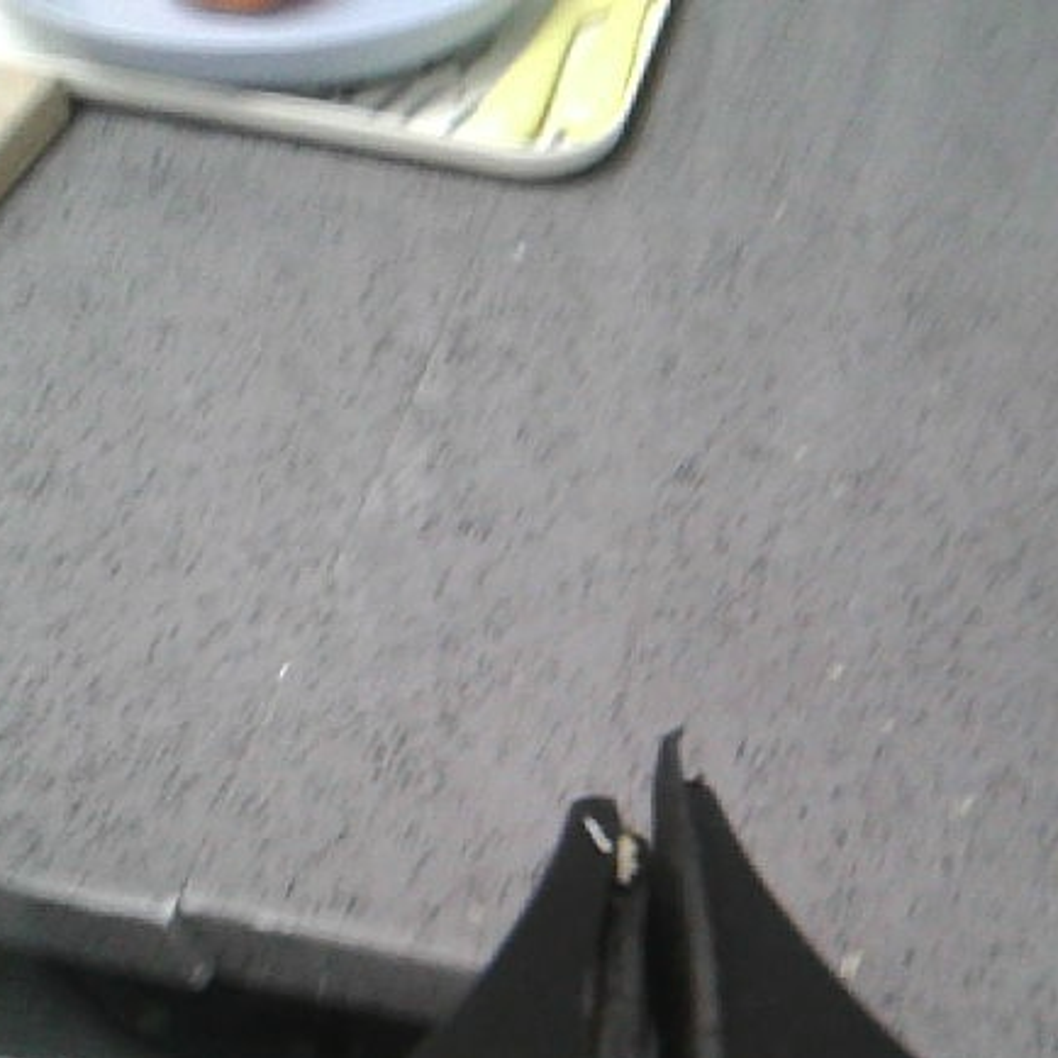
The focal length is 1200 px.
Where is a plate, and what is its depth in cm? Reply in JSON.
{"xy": [315, 42], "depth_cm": 41.1}
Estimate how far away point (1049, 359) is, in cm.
37.6
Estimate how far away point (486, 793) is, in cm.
27.0
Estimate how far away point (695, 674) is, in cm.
29.3
